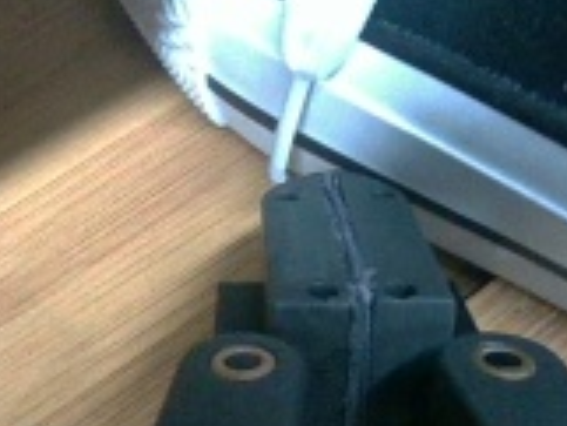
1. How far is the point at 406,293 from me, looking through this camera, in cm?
8.0 centimetres
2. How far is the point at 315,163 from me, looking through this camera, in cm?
11.9 centimetres
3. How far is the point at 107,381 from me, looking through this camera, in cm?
11.0 centimetres
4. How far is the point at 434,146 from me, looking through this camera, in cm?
10.2 centimetres
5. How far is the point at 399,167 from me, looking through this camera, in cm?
10.1 centimetres
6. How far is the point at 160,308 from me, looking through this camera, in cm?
11.6 centimetres
